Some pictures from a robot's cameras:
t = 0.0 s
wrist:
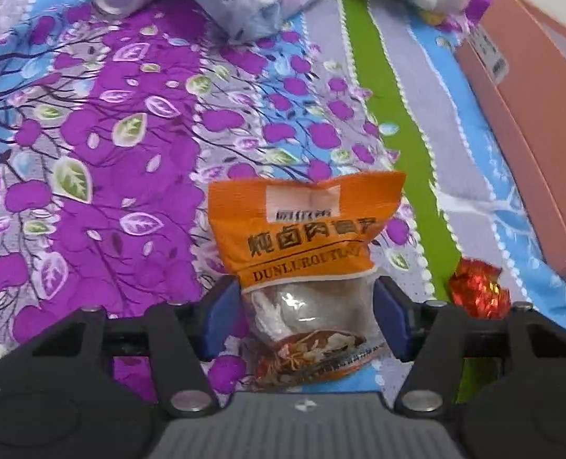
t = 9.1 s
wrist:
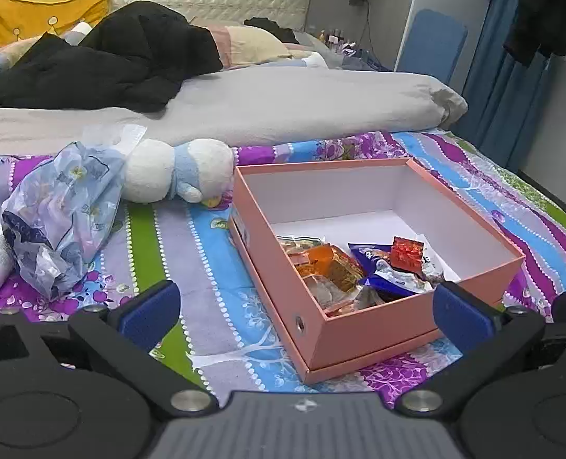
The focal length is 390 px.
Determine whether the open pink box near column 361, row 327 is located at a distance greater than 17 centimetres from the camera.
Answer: Yes
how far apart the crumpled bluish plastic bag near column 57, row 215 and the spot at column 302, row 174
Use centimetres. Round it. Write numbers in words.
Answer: Thirty-nine centimetres
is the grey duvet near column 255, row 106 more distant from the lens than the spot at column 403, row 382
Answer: Yes
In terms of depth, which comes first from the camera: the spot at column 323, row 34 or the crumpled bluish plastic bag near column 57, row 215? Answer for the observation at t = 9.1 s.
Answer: The crumpled bluish plastic bag near column 57, row 215
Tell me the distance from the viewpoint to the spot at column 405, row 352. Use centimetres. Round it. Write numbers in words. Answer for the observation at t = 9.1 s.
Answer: Forty-seven centimetres
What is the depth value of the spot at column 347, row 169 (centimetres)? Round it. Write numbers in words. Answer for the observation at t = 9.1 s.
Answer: Sixty-five centimetres
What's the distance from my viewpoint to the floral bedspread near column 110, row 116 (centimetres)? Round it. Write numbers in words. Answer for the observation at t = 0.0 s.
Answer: Twenty-one centimetres
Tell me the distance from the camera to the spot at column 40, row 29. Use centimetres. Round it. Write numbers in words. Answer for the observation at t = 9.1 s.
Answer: One hundred thirty-three centimetres
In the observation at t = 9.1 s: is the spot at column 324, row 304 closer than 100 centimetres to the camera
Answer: Yes
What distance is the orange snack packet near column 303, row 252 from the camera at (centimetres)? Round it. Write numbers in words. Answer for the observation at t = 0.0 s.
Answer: Fifteen centimetres
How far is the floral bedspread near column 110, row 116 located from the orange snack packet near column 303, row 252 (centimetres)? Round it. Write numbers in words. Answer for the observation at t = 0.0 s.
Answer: Fifteen centimetres
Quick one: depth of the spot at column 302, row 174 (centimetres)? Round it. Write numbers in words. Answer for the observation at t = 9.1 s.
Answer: Sixty-three centimetres
